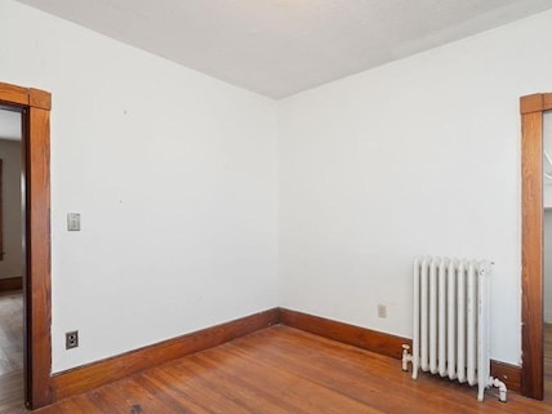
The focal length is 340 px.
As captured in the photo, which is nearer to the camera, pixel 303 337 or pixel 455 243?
pixel 455 243

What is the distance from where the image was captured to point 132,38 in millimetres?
2492

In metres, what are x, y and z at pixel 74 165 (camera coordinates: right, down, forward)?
(-1.34, -0.27, 2.28)

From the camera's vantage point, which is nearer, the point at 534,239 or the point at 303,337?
the point at 534,239

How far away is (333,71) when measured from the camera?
3.08m

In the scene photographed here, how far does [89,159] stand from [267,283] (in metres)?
2.09

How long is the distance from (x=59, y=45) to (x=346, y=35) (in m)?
1.92

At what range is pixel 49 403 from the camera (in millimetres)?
2093

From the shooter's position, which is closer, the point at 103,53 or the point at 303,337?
the point at 103,53

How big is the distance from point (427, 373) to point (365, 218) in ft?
4.28

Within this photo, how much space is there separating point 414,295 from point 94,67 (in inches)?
111

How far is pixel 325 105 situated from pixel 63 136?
2.23 metres

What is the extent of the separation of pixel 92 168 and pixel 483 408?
2.97m

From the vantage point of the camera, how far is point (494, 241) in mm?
2351

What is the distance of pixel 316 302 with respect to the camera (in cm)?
336

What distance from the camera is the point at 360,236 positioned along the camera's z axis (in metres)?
3.06

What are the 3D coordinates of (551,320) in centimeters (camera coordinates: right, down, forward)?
(303, 125, 367)

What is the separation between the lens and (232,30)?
7.84ft

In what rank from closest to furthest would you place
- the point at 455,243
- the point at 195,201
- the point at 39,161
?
the point at 39,161 < the point at 455,243 < the point at 195,201

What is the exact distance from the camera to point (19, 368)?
8.88 feet

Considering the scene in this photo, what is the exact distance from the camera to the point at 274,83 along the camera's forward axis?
3.34 meters

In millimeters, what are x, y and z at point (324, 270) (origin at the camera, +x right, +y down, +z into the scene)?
(477, 626, 3312)

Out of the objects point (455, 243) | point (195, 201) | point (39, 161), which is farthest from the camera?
point (195, 201)
